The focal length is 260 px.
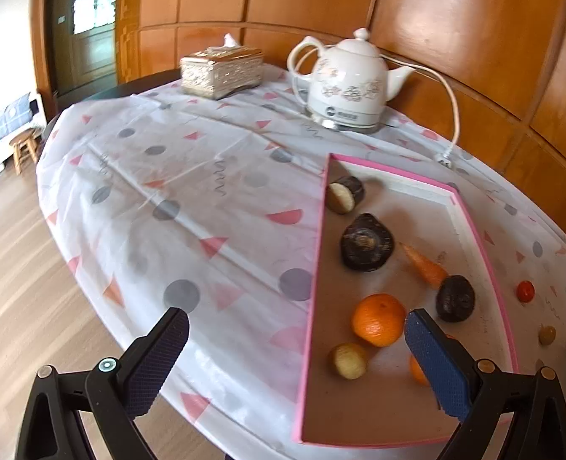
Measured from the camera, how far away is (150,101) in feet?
1.523

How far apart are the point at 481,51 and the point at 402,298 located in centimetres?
50.4

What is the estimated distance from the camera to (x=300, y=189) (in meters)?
0.297

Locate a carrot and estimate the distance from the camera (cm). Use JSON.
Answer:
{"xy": [424, 268], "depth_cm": 20.9}

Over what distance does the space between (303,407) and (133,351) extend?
0.093 m

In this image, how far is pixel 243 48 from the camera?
1.600ft

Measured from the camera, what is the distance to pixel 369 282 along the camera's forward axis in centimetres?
21.3

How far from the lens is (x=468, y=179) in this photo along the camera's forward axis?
0.397 m

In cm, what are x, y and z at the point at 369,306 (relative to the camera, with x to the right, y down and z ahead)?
(5.8, 5.2, 16.4)

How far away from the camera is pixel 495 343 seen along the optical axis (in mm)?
165

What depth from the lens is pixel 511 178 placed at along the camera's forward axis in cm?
39.1

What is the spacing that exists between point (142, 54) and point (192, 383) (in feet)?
4.595

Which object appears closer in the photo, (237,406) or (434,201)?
(237,406)

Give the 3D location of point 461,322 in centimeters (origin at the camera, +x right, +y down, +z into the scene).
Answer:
(16.2, 8.4, 18.5)

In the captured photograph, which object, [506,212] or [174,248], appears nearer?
[174,248]

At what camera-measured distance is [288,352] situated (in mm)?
168

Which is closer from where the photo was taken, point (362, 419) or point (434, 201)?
point (362, 419)

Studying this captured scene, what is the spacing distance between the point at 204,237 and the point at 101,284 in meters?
0.116
